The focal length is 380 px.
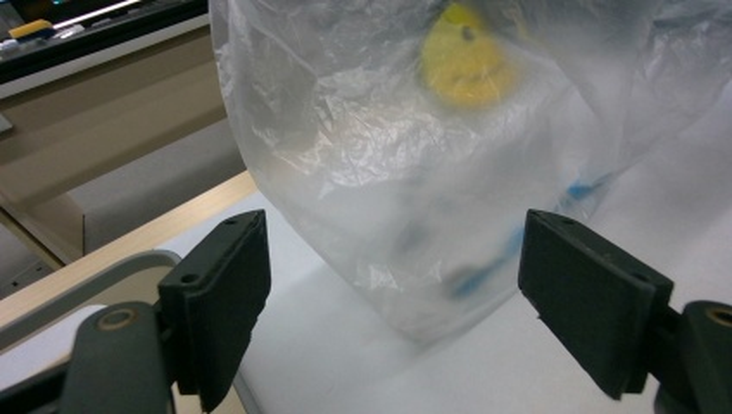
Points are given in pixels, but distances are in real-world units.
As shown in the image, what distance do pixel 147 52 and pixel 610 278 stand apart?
1.645 metres

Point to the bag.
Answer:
(415, 156)

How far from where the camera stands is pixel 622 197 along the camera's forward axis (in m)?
0.299

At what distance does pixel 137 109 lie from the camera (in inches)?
56.00

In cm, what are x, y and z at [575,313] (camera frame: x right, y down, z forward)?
(4.6, 2.3, 8.1)

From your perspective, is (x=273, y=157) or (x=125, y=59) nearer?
(x=273, y=157)

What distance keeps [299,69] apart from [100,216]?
84.56 inches

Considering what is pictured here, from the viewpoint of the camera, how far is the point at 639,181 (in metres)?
0.307

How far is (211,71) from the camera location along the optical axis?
1526 mm

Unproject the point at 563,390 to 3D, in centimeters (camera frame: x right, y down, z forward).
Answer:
(11.0, 10.2, 20.7)

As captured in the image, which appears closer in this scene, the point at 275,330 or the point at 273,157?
the point at 273,157

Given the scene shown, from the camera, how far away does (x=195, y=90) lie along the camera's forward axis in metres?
1.528

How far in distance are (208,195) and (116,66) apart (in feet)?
3.871

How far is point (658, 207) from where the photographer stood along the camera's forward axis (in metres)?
0.283

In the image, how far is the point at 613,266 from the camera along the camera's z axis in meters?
0.071

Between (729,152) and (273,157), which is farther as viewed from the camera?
(729,152)

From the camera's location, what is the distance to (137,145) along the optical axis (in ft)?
4.852

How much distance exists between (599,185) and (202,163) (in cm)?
213.2
